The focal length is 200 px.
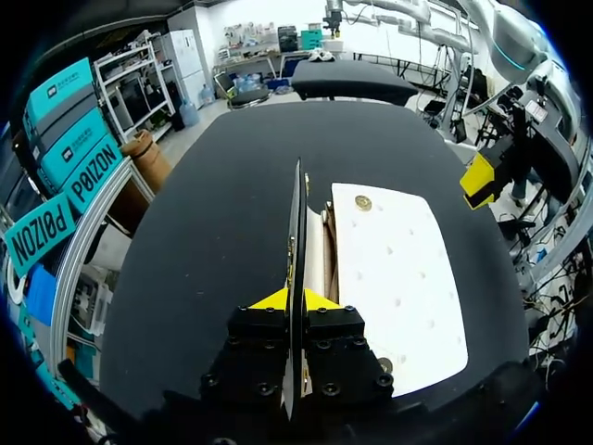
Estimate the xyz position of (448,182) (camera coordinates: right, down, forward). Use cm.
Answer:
(29.8, -7.5, 29.2)

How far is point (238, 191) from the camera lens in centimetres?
32.3

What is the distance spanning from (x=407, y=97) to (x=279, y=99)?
109.97 inches

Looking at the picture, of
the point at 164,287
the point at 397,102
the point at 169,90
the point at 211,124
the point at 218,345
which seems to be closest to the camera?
the point at 218,345

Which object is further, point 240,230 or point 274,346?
point 240,230

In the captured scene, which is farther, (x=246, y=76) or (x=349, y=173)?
(x=246, y=76)

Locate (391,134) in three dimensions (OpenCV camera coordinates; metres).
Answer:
(0.231, -0.208, 0.403)

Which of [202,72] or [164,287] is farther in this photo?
[202,72]

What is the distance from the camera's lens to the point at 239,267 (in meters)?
0.235

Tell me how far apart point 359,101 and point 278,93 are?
352.3 centimetres

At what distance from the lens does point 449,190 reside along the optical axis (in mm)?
280

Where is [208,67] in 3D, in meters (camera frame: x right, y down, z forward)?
(-2.066, -3.597, 3.197)

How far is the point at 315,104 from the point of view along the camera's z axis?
55.4 cm

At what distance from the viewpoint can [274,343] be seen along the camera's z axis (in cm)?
7.3

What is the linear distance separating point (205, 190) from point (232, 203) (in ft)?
0.257

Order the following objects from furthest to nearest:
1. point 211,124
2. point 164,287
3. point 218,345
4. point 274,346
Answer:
1. point 211,124
2. point 164,287
3. point 218,345
4. point 274,346

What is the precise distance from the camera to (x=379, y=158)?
13.50 inches

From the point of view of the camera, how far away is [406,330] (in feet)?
0.359

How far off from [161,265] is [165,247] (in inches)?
1.26

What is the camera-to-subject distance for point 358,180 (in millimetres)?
310

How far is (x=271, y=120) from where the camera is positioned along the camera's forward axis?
1.623ft

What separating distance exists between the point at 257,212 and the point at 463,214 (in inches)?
13.67

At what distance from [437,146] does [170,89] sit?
4.201 m
